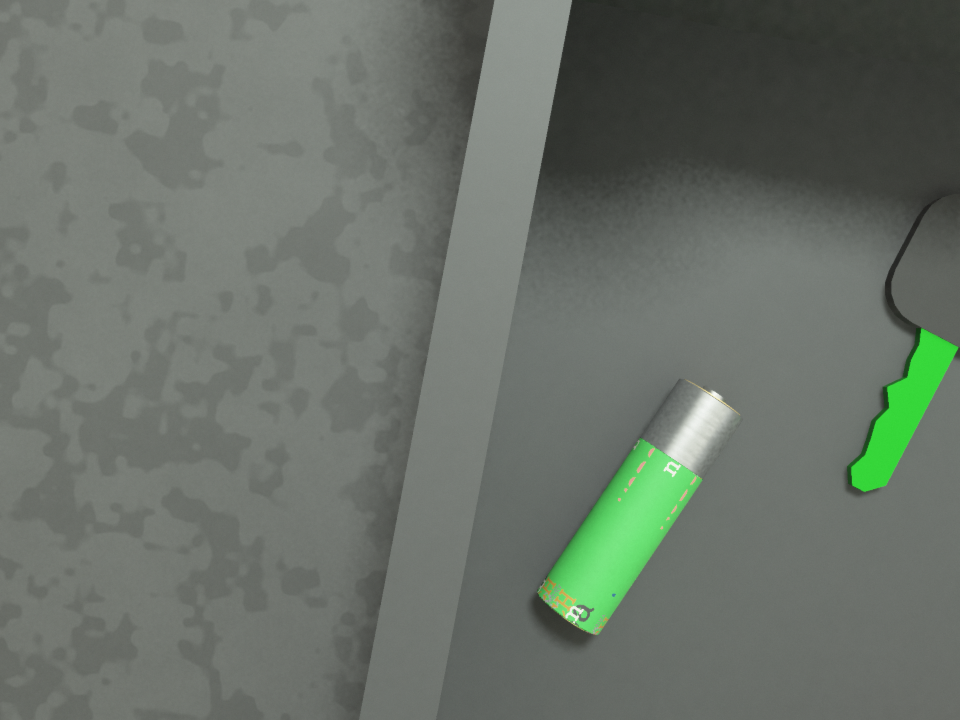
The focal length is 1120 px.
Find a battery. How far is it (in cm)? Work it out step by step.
Location: (639, 505)
Opposite edges: (564, 617), (716, 391)
Span in the image = √((716 − 564)² + (617 − 391)²) = 272 px
Physical span ≈ 5.1 cm
Depth = focal length × physical span / span in the image = 1120 × 5.1 / 272 = 21.0 cm
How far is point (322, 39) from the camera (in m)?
0.223
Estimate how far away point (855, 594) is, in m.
0.221
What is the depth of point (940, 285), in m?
0.217
